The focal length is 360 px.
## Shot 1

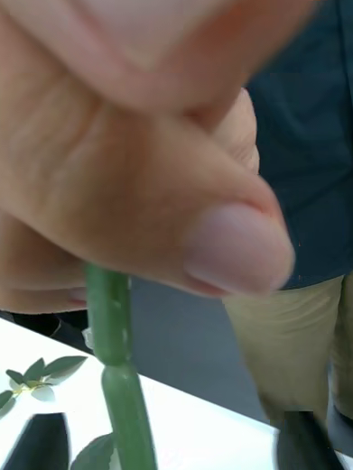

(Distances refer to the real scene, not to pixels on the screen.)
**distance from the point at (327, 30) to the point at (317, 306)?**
roughly 0.365 meters

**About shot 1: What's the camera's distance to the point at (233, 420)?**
roughly 0.423 meters

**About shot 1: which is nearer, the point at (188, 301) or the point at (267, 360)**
the point at (267, 360)

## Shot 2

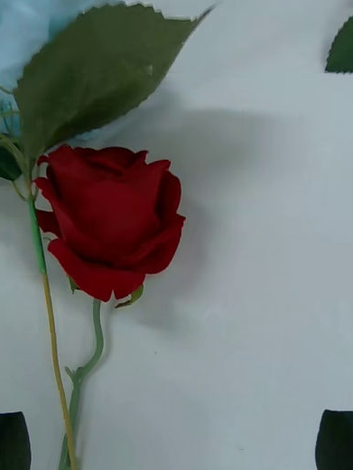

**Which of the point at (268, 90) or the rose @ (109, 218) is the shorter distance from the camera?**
the rose @ (109, 218)

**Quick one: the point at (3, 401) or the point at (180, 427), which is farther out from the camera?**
the point at (3, 401)

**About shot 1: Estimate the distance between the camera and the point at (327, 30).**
roughly 0.335 meters

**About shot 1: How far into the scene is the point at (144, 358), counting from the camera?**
roughly 1.552 meters

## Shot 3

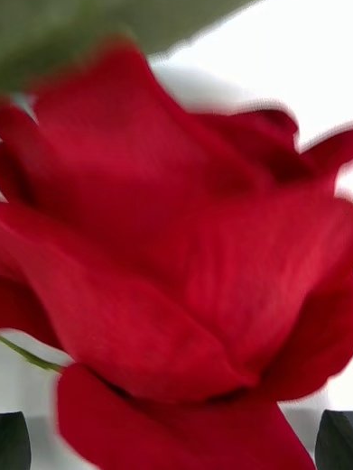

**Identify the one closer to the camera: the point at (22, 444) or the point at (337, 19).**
the point at (22, 444)

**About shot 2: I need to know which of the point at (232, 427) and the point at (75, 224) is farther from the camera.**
the point at (232, 427)

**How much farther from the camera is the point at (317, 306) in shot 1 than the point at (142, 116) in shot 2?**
0.295 meters

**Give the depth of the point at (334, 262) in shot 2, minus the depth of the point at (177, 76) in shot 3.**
0.077 meters

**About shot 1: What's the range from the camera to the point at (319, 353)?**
roughly 0.586 meters

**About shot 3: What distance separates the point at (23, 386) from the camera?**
roughly 0.105 meters

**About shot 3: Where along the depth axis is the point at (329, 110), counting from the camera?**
roughly 0.115 meters

